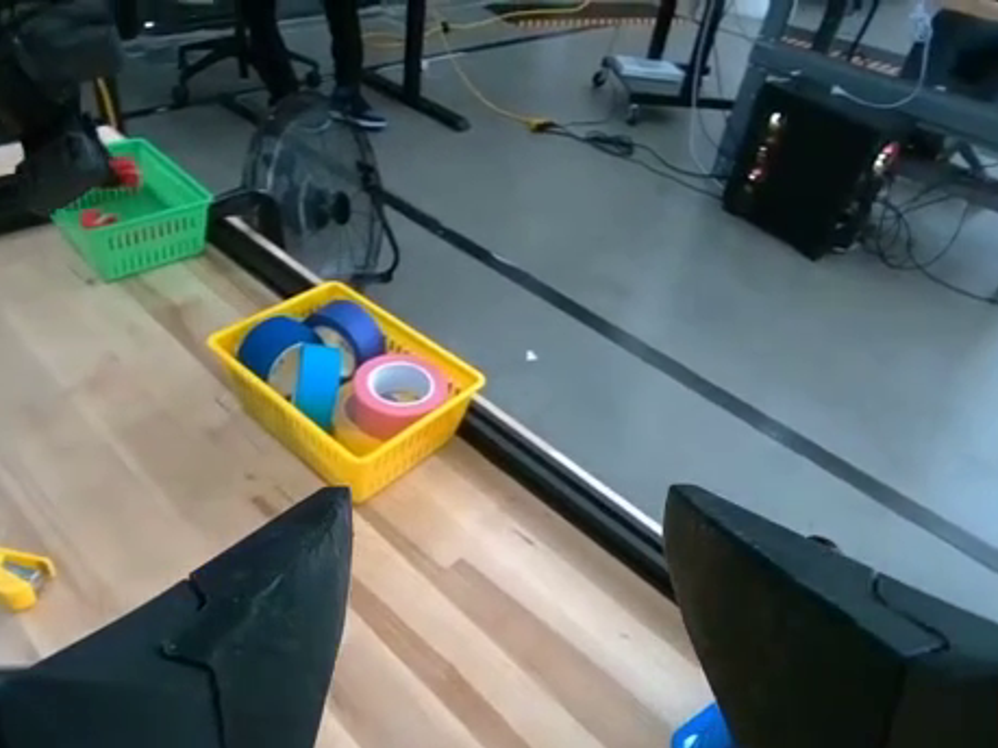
Is the yellow basket at [340, 464] too wide to be grasped by fingers that can open only to 20 centimetres? Write 1 for yes and 0 for no.
0
If the robot picked up the tape, which way would it have to carry it in the image to reach the yellow basket at [340, 464], down or up?
down
Should the tape be slid right or left to be centred horizontally, assuming the camera doesn't move?
right
Toward which side of the image, left or right, must the yellow basket at [340, 464] move to be horizontally centred?
right
